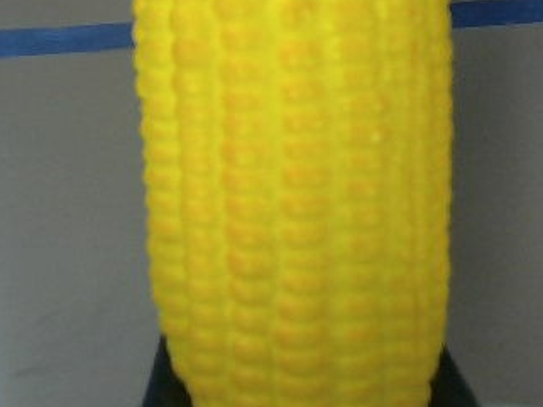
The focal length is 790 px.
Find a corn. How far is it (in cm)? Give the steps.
Pixel: (293, 56)
Edges: (144, 157), (449, 157)
Size in the image = 449 - 144 = 305 px
Real size ≈ 5.4 cm
Distance = focal length * real size / size in the image = 790 * 5.4 / 305 = 14.0 cm
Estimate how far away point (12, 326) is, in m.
0.319
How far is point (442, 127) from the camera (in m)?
0.138
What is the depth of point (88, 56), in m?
0.319
